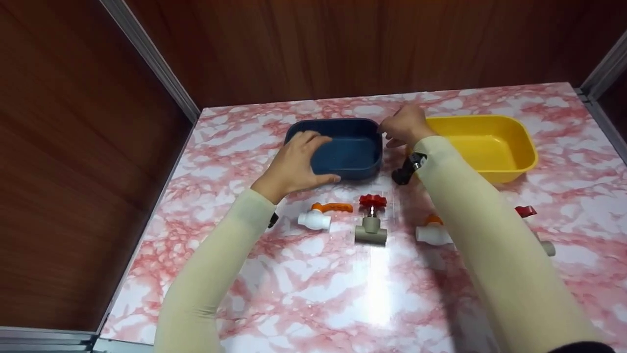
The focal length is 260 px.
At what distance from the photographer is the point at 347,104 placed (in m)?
0.799

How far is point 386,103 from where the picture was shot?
772 millimetres

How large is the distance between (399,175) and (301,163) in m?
0.181

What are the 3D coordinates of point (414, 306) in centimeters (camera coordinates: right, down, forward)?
(19.4, 23.4, 47.4)

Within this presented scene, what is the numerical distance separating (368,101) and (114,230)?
782mm

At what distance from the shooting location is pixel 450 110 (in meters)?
0.711

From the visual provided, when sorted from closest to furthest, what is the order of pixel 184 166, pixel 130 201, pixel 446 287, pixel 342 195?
1. pixel 446 287
2. pixel 342 195
3. pixel 130 201
4. pixel 184 166

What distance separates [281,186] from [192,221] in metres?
0.333

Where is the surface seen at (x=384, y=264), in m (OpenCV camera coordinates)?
(0.154, 0.174, 0.525)

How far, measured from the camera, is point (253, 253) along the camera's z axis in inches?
23.11

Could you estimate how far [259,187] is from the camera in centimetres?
45.5

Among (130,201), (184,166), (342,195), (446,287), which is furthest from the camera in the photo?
(184,166)

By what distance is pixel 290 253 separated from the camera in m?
0.570

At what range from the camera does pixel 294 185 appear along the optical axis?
470mm

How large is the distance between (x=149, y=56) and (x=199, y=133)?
24.5 cm

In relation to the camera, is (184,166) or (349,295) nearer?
(349,295)

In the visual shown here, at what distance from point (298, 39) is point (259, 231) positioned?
0.526 meters

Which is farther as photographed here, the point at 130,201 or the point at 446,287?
the point at 130,201

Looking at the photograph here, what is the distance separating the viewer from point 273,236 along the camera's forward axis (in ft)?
1.964

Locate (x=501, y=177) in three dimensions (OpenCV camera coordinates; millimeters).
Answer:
(428, -4, 572)

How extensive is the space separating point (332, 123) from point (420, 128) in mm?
273

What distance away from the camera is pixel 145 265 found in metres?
0.617

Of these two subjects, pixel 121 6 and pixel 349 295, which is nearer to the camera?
pixel 349 295
